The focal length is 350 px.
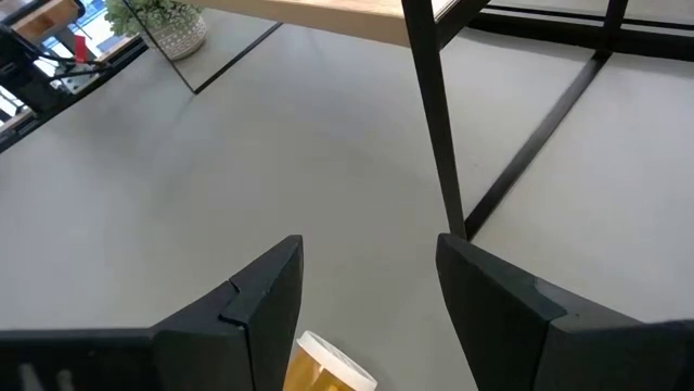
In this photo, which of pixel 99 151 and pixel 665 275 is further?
pixel 99 151

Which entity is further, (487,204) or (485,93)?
(485,93)

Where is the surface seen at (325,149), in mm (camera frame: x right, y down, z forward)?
(-17, -40, 324)

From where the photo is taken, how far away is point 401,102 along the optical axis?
32.7 centimetres

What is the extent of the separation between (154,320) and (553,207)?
29.6cm

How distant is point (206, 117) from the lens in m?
0.427

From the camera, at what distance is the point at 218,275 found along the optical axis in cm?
27.9

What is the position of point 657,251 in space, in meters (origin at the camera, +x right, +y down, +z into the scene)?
(0.167, 0.031, 0.188)

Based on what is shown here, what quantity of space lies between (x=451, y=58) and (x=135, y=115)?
16.89 inches

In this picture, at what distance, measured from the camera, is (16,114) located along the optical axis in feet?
1.888

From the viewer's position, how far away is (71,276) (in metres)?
0.339

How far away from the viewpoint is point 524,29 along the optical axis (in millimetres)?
322

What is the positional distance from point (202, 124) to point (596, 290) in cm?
40.6

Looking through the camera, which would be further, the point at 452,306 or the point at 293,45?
the point at 293,45

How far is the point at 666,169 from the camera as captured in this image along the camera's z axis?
0.694 ft

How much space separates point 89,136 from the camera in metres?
0.511

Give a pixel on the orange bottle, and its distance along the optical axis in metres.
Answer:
(326,367), 0.172 metres

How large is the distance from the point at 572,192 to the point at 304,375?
7.60 inches
